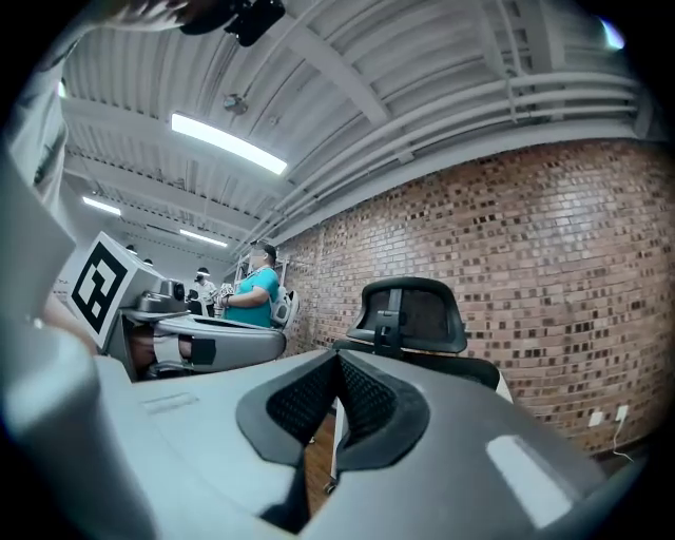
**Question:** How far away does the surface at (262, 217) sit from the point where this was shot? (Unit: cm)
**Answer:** 350.3

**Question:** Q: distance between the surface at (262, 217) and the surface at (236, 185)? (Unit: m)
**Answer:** 1.132

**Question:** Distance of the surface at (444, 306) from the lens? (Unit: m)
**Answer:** 0.373

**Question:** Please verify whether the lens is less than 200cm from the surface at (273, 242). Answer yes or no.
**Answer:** No

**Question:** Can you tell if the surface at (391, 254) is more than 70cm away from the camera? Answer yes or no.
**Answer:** Yes

